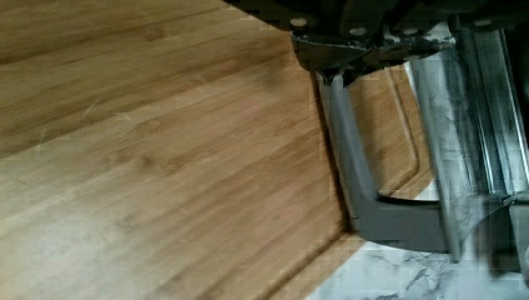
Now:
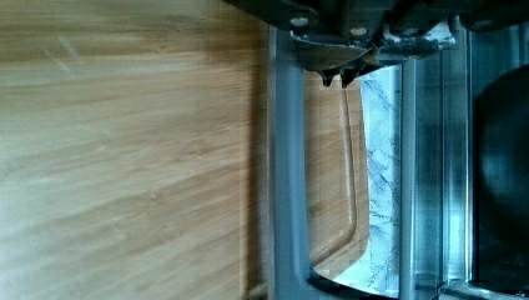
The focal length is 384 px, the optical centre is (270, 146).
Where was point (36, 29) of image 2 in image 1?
[183, 75]
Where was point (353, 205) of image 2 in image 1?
[414, 145]
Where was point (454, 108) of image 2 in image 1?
[491, 44]
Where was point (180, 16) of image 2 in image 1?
[255, 41]
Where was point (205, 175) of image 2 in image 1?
[295, 142]
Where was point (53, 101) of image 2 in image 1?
[201, 115]
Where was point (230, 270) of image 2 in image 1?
[327, 203]
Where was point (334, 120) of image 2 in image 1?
[383, 82]
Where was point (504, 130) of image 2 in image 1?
out of view
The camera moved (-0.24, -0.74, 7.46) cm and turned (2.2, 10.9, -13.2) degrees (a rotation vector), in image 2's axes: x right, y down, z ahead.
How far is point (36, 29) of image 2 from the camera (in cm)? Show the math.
In image 1: (183, 75)
Lens distortion: small
Without the rotation = (183, 75) rotated by (-2.2, -10.9, 13.2) degrees = (122, 59)
Shift in x = 122 - 36 = 86 px
Pixels from centre = 122 - 270 = -148 px
Depth = (focal length * move right - pixels from centre * move ahead) / shift = (384 * (-0.24) - (-148) * 7.46) / 86 = (-92.16 - (-1104.08)) / 86 = 1011.92 / 86 = 11.8 cm
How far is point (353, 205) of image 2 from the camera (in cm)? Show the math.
In image 1: (414, 145)
Lens distortion: small
Without the rotation = (414, 145) rotated by (-2.2, -10.9, 13.2) degrees = (331, 183)
Shift in x = 331 - 353 = -22 px
Pixels from centre = 331 - 270 = 61 px
Depth = (focal length * move right - pixels from centre * move ahead) / shift = (384 * (-0.24) - 61 * 7.46) / (-22) = (-92.16 - 455.06) / (-22) = -547.22 / (-22) = 24.9 cm
